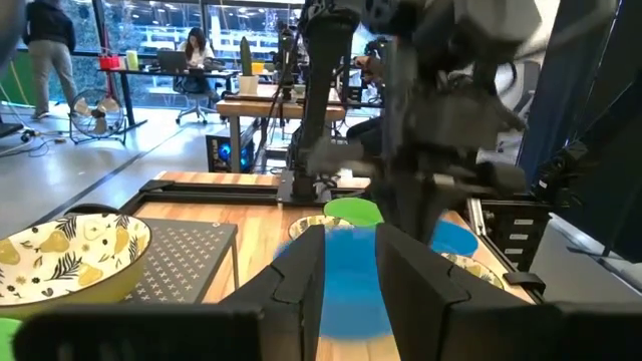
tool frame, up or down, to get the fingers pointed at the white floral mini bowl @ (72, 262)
Down.
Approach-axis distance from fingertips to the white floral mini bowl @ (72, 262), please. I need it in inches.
6.2 in.
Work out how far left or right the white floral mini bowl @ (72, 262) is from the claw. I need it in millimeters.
Left by 242 mm.
